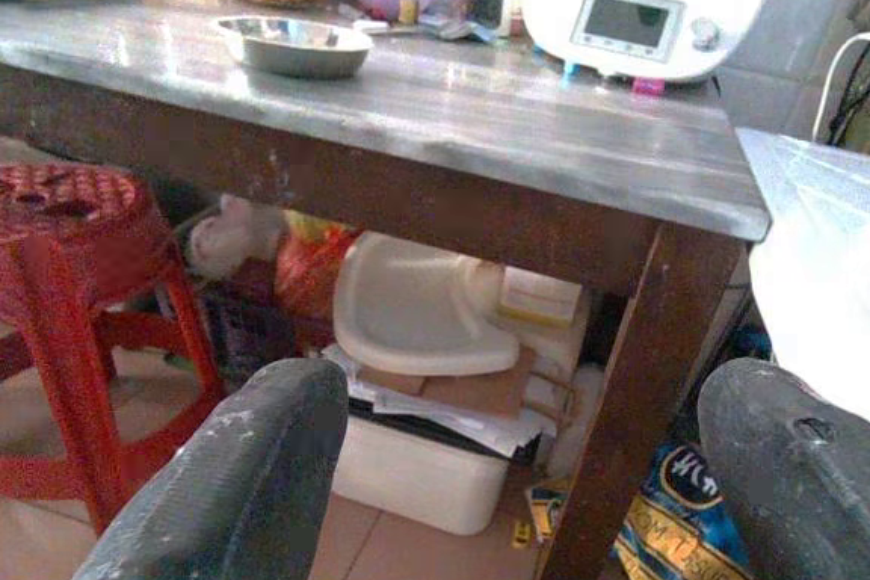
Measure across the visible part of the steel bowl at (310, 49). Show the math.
Actual size ≈ 11.2 cm
Edges: (224, 37), (365, 57)
Size in pixels = √((365 − 224)² + (57 − 37)²) = 142 px
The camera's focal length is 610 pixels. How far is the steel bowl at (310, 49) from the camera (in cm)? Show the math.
Distance from the camera = focal length × actual size ÷ size in pixels = 610 × 11.2 ÷ 142 = 48.1 cm
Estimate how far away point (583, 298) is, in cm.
102.5
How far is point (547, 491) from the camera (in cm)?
95.6
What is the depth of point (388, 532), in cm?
99.0
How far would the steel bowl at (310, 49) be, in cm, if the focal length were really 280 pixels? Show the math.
Distance from the camera = focal length × actual size ÷ size in pixels = 280 × 11.2 ÷ 142 = 22.1 cm
